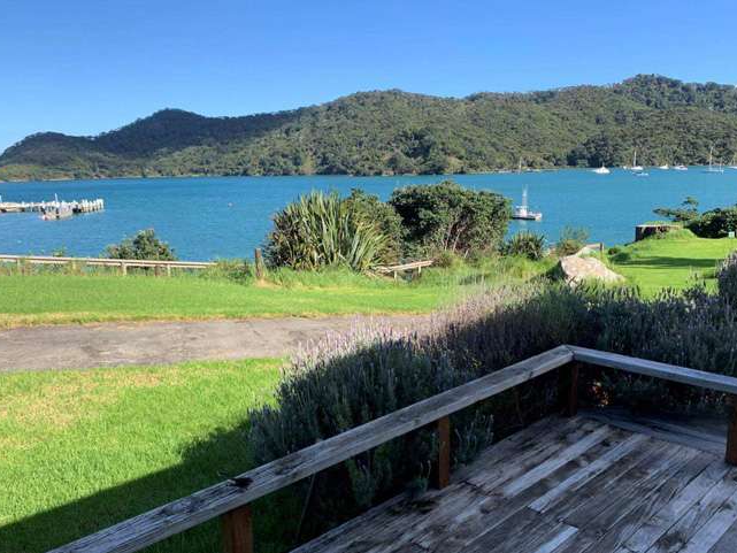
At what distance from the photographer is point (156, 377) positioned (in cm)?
646

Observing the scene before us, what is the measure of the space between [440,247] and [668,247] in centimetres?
875

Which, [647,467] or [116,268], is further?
[116,268]

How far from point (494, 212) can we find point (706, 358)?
24838 mm

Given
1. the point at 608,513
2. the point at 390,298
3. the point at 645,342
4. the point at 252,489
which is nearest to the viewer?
the point at 252,489

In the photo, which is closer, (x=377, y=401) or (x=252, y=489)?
(x=252, y=489)

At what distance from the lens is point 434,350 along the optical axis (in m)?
4.59

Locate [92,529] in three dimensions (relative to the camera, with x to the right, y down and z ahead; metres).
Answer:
(-1.52, 1.39, 3.34)

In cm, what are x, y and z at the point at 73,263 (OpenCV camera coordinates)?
(-757, -32, 1556)

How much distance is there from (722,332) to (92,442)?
189 inches

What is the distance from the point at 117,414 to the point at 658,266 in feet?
53.4

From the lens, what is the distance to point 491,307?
206 inches

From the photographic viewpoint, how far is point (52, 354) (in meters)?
7.40

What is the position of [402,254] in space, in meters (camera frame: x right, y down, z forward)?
(1.44, -0.91, 25.54)

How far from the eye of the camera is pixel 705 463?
3.54 meters

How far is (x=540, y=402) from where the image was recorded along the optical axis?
4438 millimetres

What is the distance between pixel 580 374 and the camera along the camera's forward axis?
180 inches

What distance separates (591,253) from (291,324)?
1377 centimetres

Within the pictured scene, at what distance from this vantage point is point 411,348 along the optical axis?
4103 mm

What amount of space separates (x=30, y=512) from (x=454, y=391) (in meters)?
2.58

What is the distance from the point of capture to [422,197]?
2657 centimetres

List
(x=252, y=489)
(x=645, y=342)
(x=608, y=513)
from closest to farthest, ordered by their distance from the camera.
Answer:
(x=252, y=489) < (x=608, y=513) < (x=645, y=342)

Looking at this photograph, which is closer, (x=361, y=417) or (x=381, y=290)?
(x=361, y=417)
